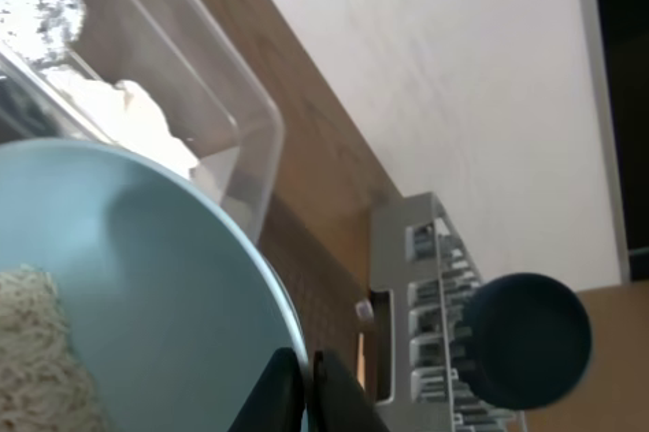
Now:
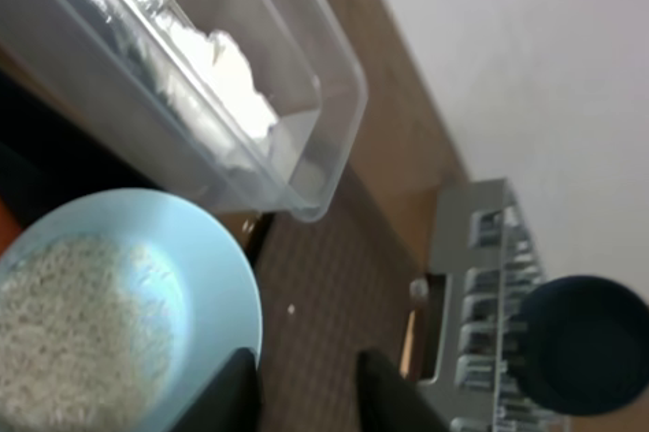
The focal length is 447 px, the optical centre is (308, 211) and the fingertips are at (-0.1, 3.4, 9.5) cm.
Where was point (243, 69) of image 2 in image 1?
[156, 115]
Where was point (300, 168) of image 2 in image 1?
[226, 205]
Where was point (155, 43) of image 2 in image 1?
[49, 97]
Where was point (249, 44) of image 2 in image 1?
[161, 90]
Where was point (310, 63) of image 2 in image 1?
[222, 102]
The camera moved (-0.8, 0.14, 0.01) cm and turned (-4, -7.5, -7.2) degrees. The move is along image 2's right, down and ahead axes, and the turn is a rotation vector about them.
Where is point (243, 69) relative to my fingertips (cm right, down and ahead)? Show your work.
In image 1: (156, 115)
Lens distortion: small
With the camera's turn undone = (156, 115) rotated by (4, 7.5, 7.2) degrees = (231, 71)
Disparity in x = 231 - 243 = -12 px
Pixels from centre = 231 - 308 = -77 px
Depth = (focal length · move right - pixels from centre · move ahead) / disparity = (447 · (-0.8) - (-77) · 0.01) / (-12) = (-357.6 - (-0.77)) / (-12) = -356.83 / (-12) = 29.7 cm
Right of the camera = (x - centre x) · depth / focal length = (243 - 308) · 29.7 / 447 = -4.3 cm
Down from the camera = (y - centre y) · depth / focal length = (69 - 211) · 29.7 / 447 = -9.4 cm
From the fingertips = (right, down, depth) - fingertips = (-4.3, -9.4, 29.7) - (-0.1, 3.4, 9.5) = (-4.2, -12.8, 20.2) cm
Between the fingers? no
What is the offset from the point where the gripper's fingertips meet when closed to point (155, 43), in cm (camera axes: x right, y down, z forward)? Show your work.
In image 1: (49, 97)
Lens distortion: small
With the camera's turn undone = (49, 97) rotated by (4, 7.5, 7.2) degrees = (134, 44)
Disparity in x = 134 - 155 = -21 px
Pixels from centre = 134 - 308 = -174 px
Depth = (focal length · move right - pixels from centre · move ahead) / disparity = (447 · (-0.8) - (-174) · 0.01) / (-21) = (-357.6 - (-1.74)) / (-21) = -355.86 / (-21) = 16.9 cm
Right of the camera = (x - centre x) · depth / focal length = (155 - 308) · 16.9 / 447 = -5.8 cm
Down from the camera = (y - centre y) · depth / focal length = (43 - 211) · 16.9 / 447 = -6.4 cm
From the fingertips = (right, down, depth) - fingertips = (-5.8, -6.4, 16.9) - (-0.1, 3.4, 9.5) = (-5.7, -9.8, 7.4) cm
Between the fingers? no
